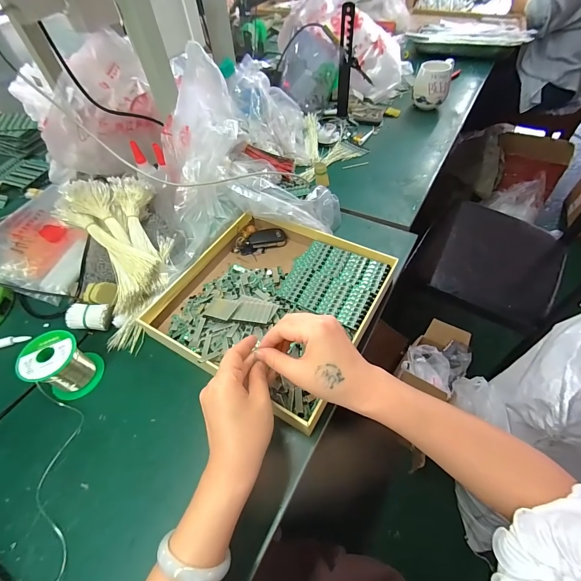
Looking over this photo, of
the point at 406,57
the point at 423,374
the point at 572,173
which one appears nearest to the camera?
the point at 423,374

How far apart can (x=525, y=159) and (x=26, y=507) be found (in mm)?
1955

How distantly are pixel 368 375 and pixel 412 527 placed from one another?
2.763 feet

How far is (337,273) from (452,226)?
75.2cm

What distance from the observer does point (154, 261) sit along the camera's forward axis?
18.12 inches

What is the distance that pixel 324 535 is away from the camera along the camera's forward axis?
944mm

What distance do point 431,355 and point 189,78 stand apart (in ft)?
2.471

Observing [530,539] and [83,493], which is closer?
[530,539]

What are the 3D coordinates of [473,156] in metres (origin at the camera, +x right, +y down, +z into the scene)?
(0.892, -0.651, 1.507)

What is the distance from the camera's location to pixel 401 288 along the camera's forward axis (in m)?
1.081

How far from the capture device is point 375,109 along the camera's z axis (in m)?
0.841

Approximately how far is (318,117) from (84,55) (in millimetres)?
509

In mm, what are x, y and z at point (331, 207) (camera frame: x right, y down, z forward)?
(71, -144, 537)

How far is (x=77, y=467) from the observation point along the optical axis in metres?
0.364

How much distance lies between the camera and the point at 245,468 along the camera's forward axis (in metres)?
0.267

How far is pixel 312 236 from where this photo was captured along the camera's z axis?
524 millimetres

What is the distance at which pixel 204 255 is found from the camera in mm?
513

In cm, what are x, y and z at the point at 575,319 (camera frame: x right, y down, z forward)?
(54.4, 5.5, 59.1)

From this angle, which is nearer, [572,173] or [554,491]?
[554,491]

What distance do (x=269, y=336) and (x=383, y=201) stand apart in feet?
1.449

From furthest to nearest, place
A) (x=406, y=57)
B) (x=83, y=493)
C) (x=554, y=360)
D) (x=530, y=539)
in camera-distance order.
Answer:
(x=406, y=57) > (x=554, y=360) > (x=83, y=493) > (x=530, y=539)

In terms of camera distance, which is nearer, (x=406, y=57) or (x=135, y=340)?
(x=135, y=340)

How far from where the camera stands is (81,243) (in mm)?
553
